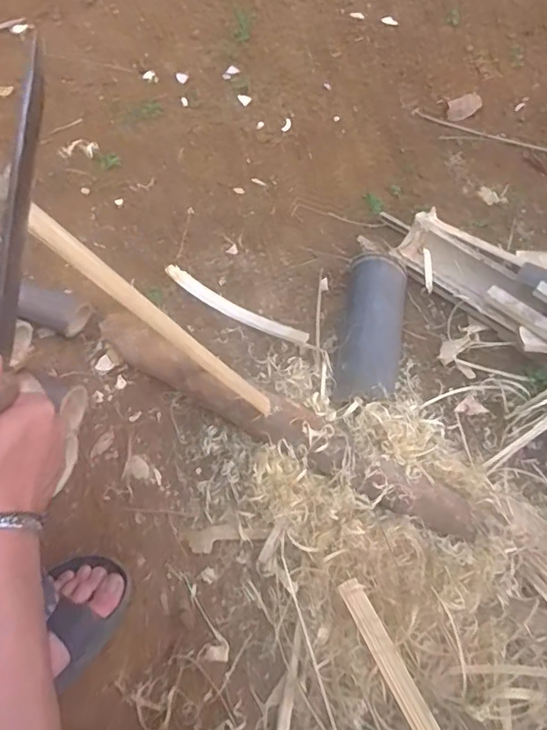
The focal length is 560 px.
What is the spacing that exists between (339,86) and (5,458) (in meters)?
1.028

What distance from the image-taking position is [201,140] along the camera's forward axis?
106.6cm

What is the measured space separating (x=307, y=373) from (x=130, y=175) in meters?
0.527

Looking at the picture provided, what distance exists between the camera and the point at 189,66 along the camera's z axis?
117.0 centimetres

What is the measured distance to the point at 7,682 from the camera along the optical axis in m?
0.365

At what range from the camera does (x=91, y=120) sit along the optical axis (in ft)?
3.601

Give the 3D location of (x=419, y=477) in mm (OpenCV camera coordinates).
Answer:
(183, 136, 721)

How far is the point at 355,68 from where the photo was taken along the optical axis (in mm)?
1155

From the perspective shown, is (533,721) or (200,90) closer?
(533,721)

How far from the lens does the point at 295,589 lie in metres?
0.694

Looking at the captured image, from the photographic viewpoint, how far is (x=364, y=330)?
810 mm

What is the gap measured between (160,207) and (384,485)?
2.024 ft

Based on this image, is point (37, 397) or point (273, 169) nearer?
point (37, 397)

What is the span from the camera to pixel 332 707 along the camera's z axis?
65.4 cm

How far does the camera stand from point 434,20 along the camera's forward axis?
1241mm

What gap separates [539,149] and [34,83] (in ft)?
3.242

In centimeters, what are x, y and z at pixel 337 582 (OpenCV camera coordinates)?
(7.5, 24.5, 68.7)

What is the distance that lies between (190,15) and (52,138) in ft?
1.612

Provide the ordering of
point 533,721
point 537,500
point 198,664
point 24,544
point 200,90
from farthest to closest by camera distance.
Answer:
point 200,90
point 537,500
point 198,664
point 533,721
point 24,544

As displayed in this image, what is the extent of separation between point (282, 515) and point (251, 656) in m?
0.148

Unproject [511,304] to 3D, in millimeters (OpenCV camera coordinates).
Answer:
(362, -93, 833)

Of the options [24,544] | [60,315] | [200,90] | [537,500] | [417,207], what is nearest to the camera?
[24,544]
